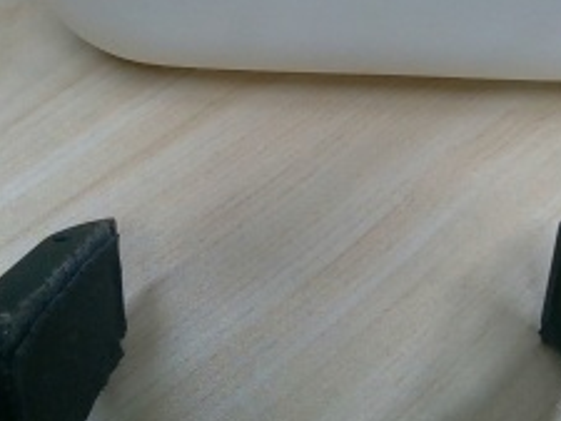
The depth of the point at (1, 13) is 18.6 centimeters.
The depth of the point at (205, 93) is 16.8 centimeters.
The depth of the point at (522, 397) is 11.4 centimeters.
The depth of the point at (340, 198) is 15.0 centimeters.
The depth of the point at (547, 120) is 16.2 centimeters.
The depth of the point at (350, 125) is 16.2 centimeters.
